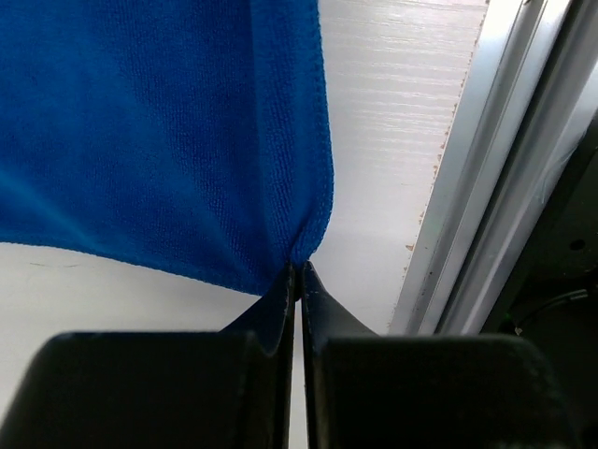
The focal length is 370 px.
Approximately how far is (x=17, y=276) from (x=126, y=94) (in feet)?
0.43

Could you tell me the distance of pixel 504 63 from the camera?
145 millimetres

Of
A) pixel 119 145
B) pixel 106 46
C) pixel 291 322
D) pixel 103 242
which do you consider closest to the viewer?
pixel 291 322

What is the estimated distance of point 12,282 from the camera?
0.20m

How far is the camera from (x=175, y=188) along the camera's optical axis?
0.16 m

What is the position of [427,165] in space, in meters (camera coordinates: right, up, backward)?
(0.053, 0.030, -0.156)

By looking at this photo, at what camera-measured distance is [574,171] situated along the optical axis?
0.484ft

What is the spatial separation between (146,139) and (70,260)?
0.09 metres

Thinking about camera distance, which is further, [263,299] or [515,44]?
[515,44]

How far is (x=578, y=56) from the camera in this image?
13.7cm

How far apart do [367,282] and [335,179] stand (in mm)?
62

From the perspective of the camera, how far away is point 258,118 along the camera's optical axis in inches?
5.52

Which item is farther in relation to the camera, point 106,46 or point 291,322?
point 106,46

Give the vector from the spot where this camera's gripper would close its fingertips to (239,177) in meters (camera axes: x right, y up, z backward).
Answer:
(-0.026, 0.042, -0.007)

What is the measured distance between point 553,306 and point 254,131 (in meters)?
0.16

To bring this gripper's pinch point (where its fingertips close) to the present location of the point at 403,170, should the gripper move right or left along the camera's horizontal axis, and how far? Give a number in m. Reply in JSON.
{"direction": "right", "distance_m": 0.045}

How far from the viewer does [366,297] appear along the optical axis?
197 millimetres

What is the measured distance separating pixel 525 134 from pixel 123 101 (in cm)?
17.6

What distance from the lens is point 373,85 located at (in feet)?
0.45

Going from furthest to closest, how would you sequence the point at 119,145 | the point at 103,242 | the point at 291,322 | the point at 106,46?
the point at 103,242
the point at 119,145
the point at 106,46
the point at 291,322

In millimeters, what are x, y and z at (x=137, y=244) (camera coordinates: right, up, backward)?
(-82, -5, -176)

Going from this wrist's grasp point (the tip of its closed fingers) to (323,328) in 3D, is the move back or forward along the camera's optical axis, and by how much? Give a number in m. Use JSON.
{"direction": "back", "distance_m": 0.068}

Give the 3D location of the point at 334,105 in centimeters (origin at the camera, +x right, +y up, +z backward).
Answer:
(1.2, 5.2, -14.3)

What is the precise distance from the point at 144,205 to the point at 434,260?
0.520ft

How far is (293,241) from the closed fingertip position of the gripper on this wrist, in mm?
16

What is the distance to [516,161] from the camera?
16.9 cm

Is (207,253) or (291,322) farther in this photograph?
(207,253)
